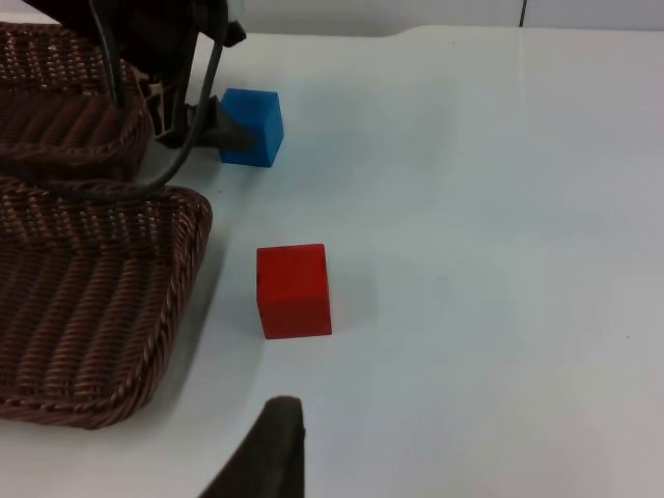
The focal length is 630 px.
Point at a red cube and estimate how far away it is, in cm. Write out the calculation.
Location: (293, 289)
Opposite edges: (289, 246), (296, 337)
Size in the image = sqrt((296 - 289)**2 + (337 - 246)**2) = 91 px
Physical size ~ 6.7 cm
Distance = focal length * physical size / size in the image = 630 * 6.7 / 91 = 46.4 cm
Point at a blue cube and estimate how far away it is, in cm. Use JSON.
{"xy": [254, 125], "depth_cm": 55.4}
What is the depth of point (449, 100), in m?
0.643
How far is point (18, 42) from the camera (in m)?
0.643
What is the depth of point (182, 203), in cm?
47.2
